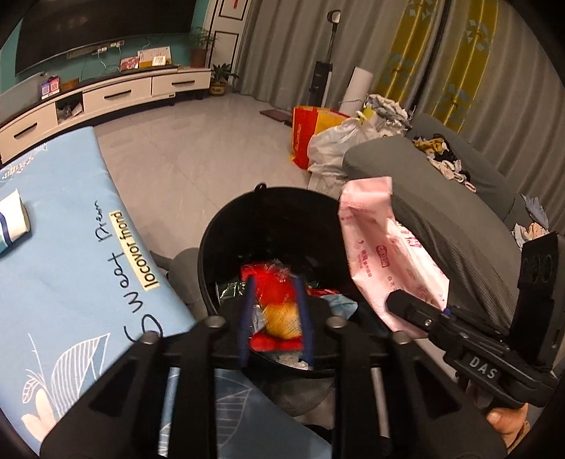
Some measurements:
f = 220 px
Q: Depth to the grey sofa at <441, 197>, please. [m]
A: 0.486
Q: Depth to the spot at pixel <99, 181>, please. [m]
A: 0.215
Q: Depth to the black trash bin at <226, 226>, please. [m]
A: 0.230
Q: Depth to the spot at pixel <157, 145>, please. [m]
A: 1.081
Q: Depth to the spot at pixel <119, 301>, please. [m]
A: 0.134
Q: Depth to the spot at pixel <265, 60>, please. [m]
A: 1.826
